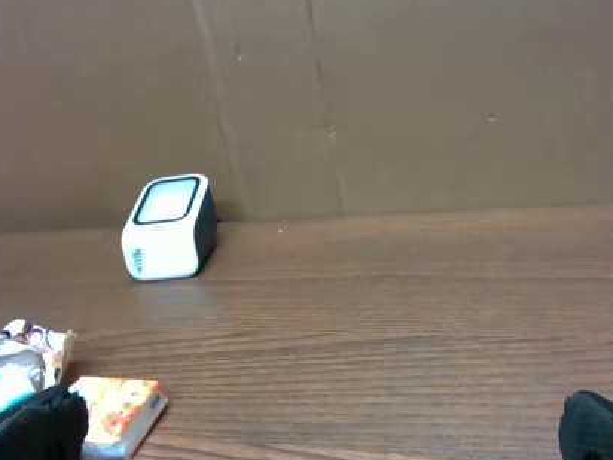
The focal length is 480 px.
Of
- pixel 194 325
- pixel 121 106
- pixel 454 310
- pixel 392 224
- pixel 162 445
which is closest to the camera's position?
pixel 162 445

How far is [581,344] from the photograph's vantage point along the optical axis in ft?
1.15

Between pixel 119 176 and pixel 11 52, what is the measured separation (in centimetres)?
22.2

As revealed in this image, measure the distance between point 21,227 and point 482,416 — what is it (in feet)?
2.71

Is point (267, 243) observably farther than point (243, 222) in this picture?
No

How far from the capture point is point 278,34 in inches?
22.64

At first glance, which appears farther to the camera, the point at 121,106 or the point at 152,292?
the point at 121,106

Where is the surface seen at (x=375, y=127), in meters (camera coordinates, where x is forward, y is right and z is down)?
(0.590, 0.086, -0.126)

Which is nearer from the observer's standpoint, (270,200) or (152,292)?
(152,292)

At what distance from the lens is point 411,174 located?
1.976ft

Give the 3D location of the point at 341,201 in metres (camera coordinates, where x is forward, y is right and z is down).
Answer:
(0.648, 0.048, -0.038)

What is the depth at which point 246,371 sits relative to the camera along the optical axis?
0.40 metres

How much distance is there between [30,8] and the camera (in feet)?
2.17

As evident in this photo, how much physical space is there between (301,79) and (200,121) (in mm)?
157

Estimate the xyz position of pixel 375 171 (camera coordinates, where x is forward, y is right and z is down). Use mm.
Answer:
(615, 89, -74)

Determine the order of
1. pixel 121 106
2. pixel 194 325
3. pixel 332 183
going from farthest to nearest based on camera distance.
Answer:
pixel 121 106 → pixel 332 183 → pixel 194 325

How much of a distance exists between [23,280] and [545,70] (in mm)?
686

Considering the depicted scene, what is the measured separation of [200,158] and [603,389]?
1.809ft

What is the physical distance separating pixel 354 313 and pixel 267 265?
152 mm

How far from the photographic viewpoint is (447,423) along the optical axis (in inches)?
12.22

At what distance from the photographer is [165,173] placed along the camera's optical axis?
2.343 ft

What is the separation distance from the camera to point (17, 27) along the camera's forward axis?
682mm

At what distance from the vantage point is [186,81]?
639mm
